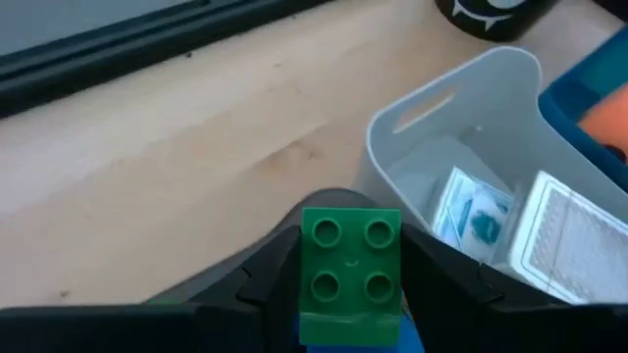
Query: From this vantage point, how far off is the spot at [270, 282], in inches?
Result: Its depth is about 2.6 in.
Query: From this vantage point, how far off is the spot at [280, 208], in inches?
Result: Its depth is about 7.6 in.
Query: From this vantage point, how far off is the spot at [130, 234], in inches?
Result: Its depth is about 6.9 in.
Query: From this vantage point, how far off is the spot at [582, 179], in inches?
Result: Its depth is about 6.9 in.
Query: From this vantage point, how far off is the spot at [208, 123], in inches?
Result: Its depth is about 8.2 in.
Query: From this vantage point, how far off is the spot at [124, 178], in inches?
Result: Its depth is about 7.3 in.
